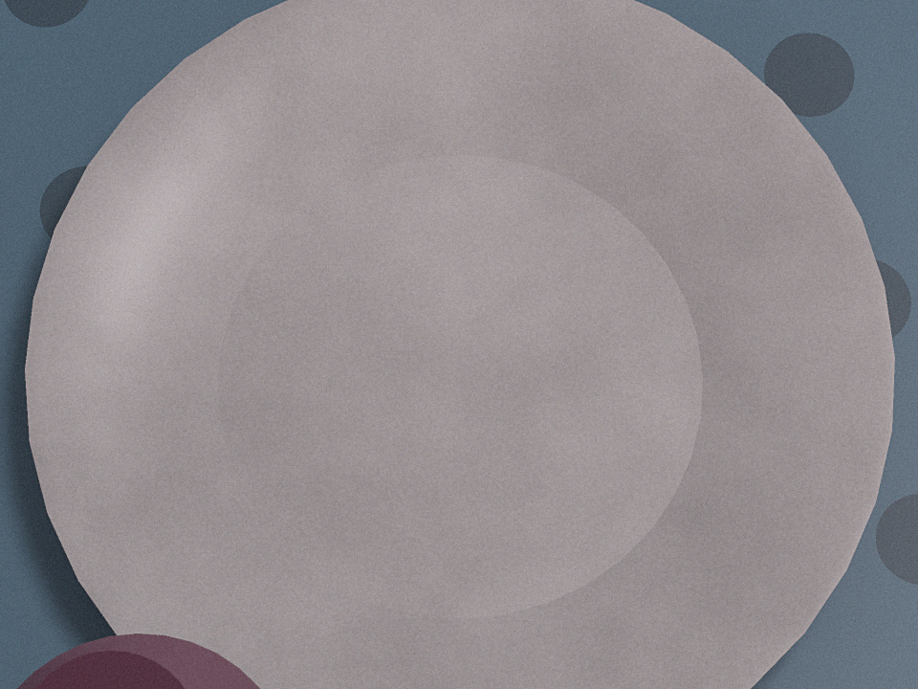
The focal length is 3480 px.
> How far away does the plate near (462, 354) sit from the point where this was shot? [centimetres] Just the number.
74.2
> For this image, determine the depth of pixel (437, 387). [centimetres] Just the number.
74.0
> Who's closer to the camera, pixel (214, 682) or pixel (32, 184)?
pixel (214, 682)
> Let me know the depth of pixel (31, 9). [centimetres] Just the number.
77.2
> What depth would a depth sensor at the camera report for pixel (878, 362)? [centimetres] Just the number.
72.8
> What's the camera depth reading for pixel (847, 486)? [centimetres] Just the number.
72.1
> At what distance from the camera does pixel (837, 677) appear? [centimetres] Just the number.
72.4
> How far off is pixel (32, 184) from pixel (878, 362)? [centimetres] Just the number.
18.7
